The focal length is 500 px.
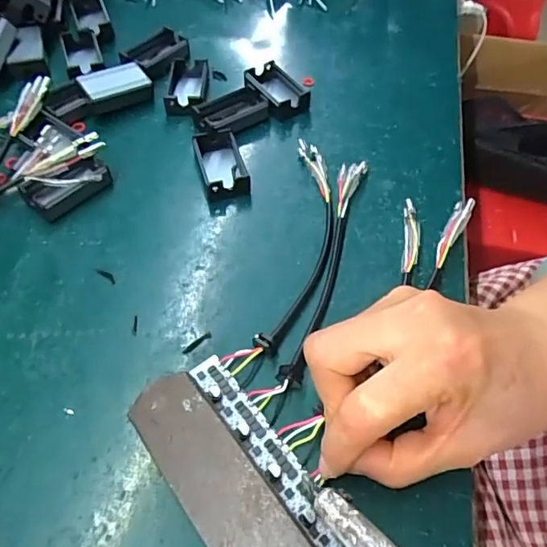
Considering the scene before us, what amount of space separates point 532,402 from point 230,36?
1.322 feet

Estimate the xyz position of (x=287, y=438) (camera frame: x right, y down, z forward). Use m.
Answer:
(0.007, 0.080, 0.243)

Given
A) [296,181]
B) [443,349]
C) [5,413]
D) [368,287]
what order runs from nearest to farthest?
[443,349] < [5,413] < [368,287] < [296,181]

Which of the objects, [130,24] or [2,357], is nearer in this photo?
[2,357]

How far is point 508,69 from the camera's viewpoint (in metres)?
1.121

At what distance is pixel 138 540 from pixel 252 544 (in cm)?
5.5

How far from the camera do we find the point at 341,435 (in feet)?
0.665

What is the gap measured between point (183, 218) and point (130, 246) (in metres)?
0.039

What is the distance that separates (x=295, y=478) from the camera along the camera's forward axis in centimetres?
23.3

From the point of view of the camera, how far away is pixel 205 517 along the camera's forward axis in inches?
8.24

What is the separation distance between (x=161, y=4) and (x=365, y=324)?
0.409 m

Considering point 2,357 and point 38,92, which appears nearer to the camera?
point 2,357

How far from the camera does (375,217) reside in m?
0.334

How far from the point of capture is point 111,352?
0.273 metres

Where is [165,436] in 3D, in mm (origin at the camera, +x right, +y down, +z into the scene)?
(-49, 74, 227)

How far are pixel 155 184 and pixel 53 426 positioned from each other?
0.178m

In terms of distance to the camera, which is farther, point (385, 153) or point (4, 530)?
point (385, 153)

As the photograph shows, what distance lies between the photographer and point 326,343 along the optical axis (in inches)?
8.40

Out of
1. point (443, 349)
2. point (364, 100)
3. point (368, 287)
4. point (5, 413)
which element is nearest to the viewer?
point (443, 349)

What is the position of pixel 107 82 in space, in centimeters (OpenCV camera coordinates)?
(-12.5, -14.4, 38.0)

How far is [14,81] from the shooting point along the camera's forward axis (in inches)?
15.87

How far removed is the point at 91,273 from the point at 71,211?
0.178ft

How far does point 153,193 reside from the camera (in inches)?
13.75
